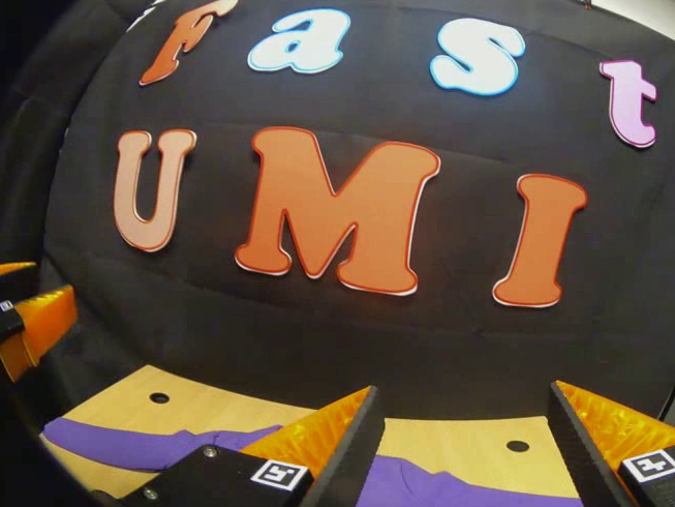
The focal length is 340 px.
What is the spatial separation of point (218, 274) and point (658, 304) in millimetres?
744

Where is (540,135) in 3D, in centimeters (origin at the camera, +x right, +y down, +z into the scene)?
(26.8, -19.3, 37.0)

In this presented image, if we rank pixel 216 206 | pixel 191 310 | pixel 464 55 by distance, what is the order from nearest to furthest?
pixel 464 55 → pixel 216 206 → pixel 191 310

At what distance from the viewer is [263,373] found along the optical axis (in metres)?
0.55

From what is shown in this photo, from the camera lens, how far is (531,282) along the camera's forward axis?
42.0 cm

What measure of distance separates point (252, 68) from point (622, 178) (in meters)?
0.60

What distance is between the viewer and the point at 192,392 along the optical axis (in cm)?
43.0

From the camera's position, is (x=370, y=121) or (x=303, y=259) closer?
(x=370, y=121)

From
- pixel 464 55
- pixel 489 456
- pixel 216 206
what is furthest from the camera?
pixel 216 206

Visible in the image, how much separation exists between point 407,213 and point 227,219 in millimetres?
259

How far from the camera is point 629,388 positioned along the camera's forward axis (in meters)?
0.39

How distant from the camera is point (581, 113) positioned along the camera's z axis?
34.9 centimetres

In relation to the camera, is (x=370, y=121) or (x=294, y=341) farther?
(x=294, y=341)

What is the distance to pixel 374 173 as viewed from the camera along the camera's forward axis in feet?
1.37

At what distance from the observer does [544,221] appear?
15.60 inches

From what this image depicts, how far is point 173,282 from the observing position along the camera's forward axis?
20.61 inches

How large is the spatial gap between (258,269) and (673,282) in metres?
0.70

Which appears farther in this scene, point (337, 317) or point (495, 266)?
point (337, 317)

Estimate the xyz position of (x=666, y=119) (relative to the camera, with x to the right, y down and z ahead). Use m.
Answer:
(0.530, -0.277, 0.309)

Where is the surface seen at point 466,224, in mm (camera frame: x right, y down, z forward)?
(172, -46, 418)

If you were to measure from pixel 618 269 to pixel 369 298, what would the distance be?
40.0 cm

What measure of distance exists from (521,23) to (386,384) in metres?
0.70

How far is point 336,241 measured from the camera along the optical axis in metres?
0.45
